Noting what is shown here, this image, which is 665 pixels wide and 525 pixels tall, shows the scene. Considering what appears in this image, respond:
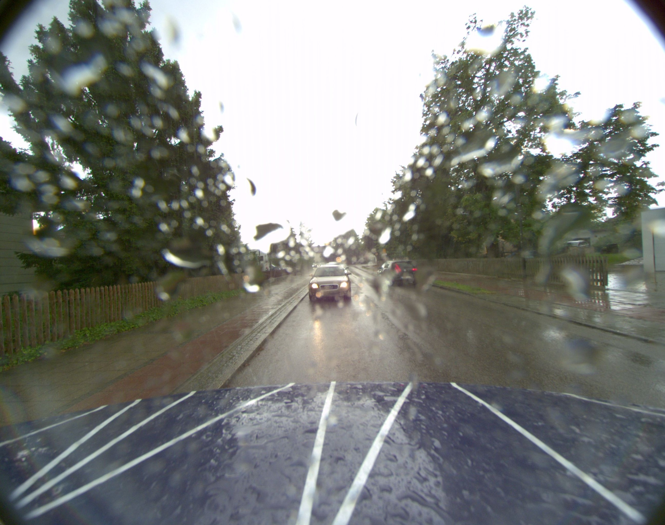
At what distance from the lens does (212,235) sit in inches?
324

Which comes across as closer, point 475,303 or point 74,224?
point 74,224

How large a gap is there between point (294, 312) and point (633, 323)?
8.21 m

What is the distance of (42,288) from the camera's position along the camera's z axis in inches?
349

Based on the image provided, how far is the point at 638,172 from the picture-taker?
12000 mm

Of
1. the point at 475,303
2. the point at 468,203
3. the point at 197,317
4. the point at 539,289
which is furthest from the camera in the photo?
the point at 468,203

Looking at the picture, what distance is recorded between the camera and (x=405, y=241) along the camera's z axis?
2616 cm

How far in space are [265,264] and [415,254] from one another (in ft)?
50.7

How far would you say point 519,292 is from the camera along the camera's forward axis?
901 cm

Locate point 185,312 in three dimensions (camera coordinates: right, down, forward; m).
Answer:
(-4.79, 1.54, 7.55)

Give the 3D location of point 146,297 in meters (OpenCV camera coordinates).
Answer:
(-5.02, 0.86, 6.27)

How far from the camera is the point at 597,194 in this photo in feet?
39.4

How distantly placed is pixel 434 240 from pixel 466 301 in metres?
12.6

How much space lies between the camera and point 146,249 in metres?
6.86

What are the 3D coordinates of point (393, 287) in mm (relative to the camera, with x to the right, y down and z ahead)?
(3032, 1155, 11916)

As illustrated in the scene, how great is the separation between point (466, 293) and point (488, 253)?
8.26 m

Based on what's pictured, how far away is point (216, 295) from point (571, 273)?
45.3 feet

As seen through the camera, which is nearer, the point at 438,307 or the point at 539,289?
the point at 438,307

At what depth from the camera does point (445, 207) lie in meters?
15.5

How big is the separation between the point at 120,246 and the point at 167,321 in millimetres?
2472

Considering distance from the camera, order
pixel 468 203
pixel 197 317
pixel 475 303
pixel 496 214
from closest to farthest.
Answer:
1. pixel 197 317
2. pixel 475 303
3. pixel 468 203
4. pixel 496 214

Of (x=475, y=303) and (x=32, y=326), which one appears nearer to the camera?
(x=32, y=326)

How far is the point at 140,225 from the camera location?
6.47m
